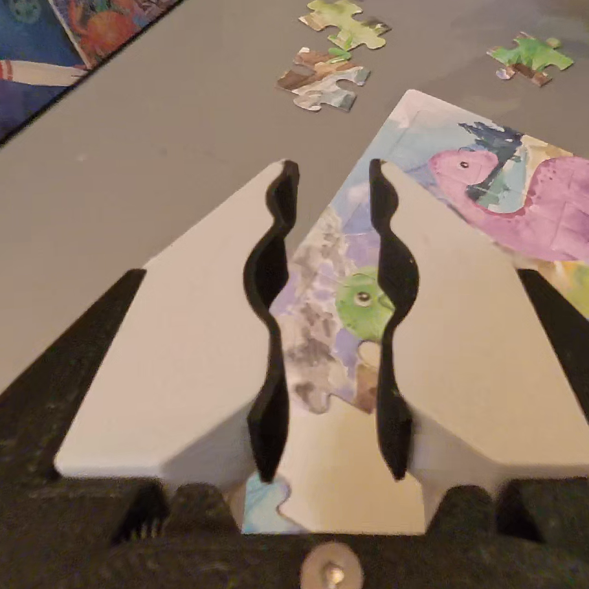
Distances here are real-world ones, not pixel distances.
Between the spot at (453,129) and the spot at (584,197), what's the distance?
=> roughly 8.1 centimetres
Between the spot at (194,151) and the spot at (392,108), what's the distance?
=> roughly 11.8 centimetres
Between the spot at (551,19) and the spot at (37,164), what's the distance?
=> roughly 36.7 centimetres
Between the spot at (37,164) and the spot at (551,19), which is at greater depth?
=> The spot at (551,19) is more distant.
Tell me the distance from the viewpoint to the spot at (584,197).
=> I'd say 26.5 centimetres.
